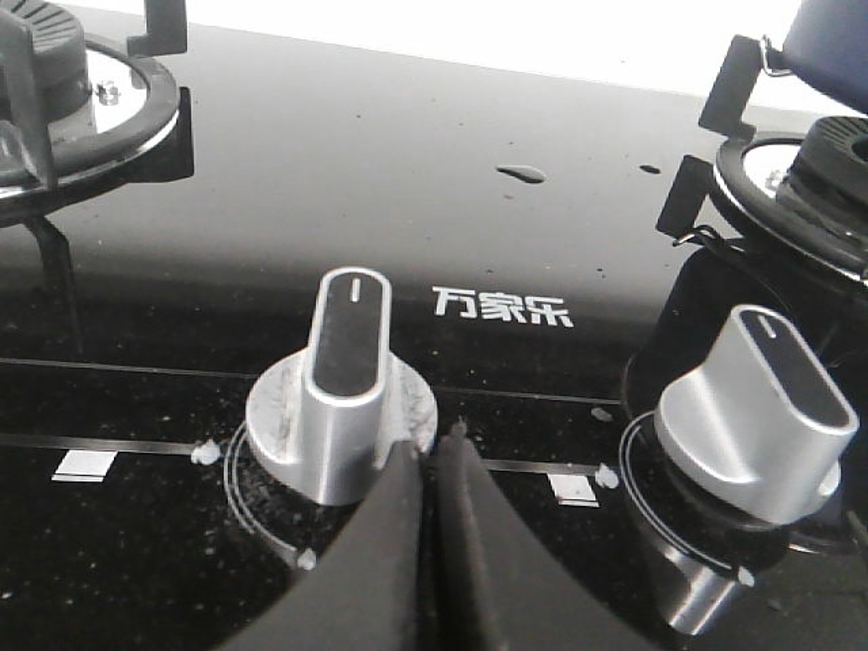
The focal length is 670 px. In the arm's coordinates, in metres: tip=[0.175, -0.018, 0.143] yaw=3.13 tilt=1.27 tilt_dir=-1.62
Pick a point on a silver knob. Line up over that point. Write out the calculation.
Silver knob: at (346, 393)
Where the gripper would land: (402, 597)
Offset right in the picture: about -0.016 m
Offset up in the picture: about 0.017 m
Picture right, in the arm's axes = (cos(yaw), sin(yaw)) = (cos(3.13), sin(3.13)) = (-1.000, 0.012)
Picture up, in the arm's axes = (-sin(yaw), cos(yaw)) = (-0.012, -1.000)
Move = offset right * picture right + offset up * picture up = -0.016 * (-1.000, 0.012) + 0.017 * (-0.012, -1.000) = (0.016, -0.017) m
Target = tip + move = (0.175, -0.018) + (0.016, -0.017) = (0.191, -0.035) m
Distance to move = sqrt(0.016^2 + (-0.017)^2) = 0.023 m
Lined up before moving (within 0.02 m)? 0.023 >= 0.02, so no
